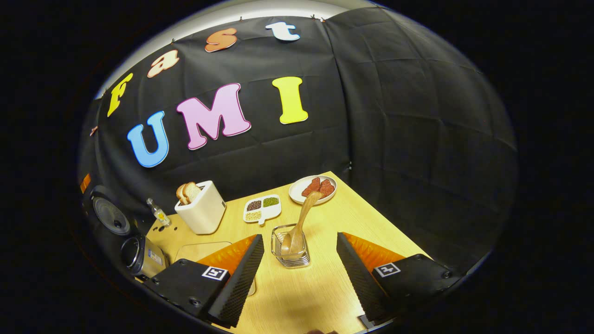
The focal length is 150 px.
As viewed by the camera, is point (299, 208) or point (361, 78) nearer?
point (299, 208)

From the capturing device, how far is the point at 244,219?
1.706ft

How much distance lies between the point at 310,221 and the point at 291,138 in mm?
543

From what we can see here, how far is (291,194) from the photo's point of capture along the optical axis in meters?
0.62

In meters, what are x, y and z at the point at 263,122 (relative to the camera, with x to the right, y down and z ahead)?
(-0.181, -0.290, 0.742)

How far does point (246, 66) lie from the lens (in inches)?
23.33

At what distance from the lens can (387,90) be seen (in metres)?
0.60

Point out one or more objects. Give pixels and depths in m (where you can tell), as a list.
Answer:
- chopstick holder (291, 248): 0.282 m
- small bottle (158, 214)
- wooden spoon (302, 217): 0.315 m
- open rice cooker (134, 253)
- white toaster (202, 211): 0.444 m
- clear flat container (202, 251)

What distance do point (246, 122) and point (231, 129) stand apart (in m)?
0.09

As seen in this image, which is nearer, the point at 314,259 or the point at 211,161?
the point at 314,259

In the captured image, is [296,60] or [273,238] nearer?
[273,238]

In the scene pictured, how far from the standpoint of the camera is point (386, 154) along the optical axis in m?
0.77

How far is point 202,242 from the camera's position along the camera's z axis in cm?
42.5

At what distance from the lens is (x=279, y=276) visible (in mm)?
280

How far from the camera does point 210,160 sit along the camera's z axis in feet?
2.26

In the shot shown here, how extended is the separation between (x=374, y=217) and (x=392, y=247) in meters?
0.14

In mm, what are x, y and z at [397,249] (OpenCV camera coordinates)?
(256, 228, 265)

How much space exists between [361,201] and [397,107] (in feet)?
1.98
